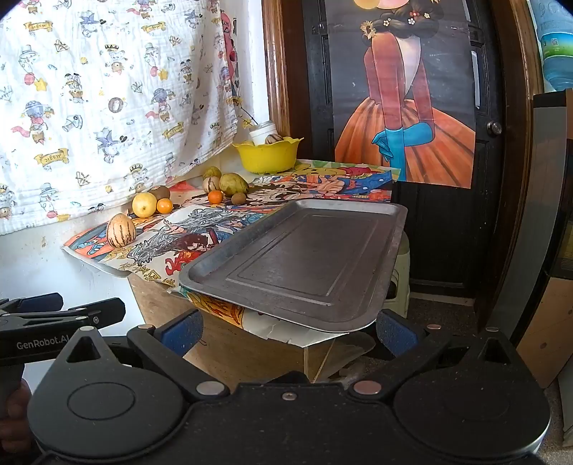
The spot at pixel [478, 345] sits 66 mm from the camera.
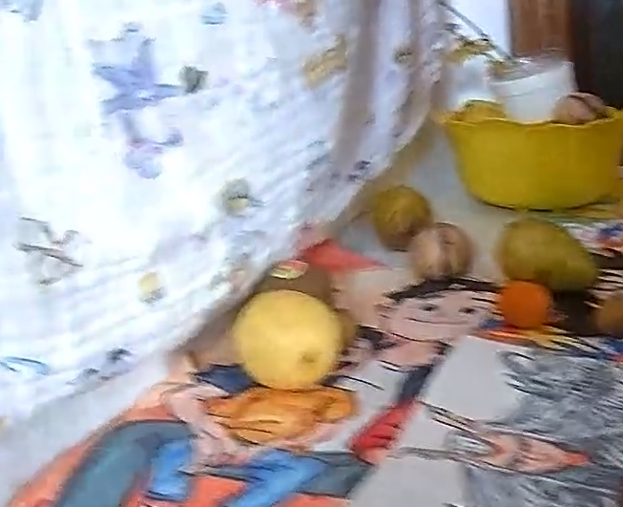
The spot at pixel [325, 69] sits 475 mm from the camera.
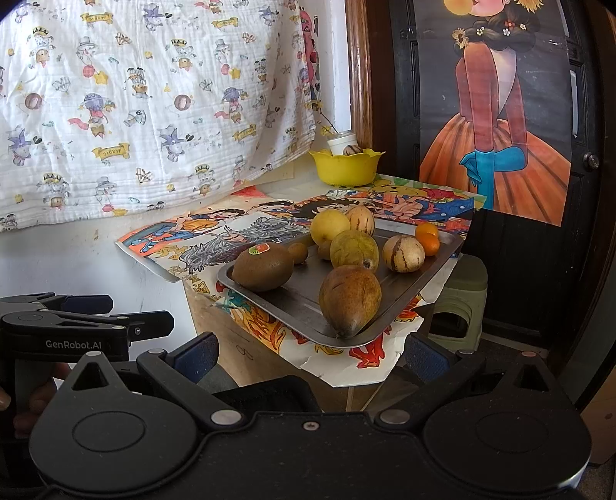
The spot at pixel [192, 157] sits 517 mm from the camera.
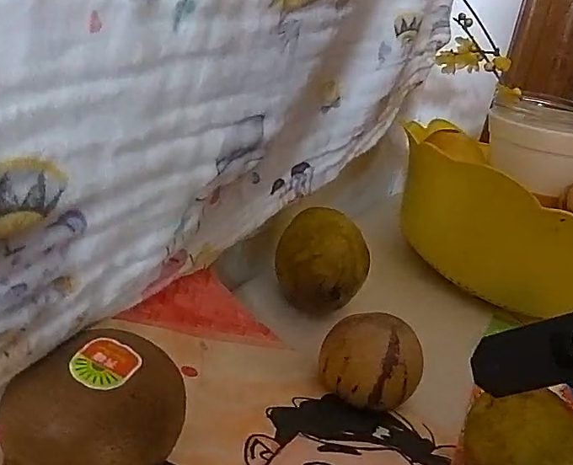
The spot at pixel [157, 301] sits 271 mm from the camera.
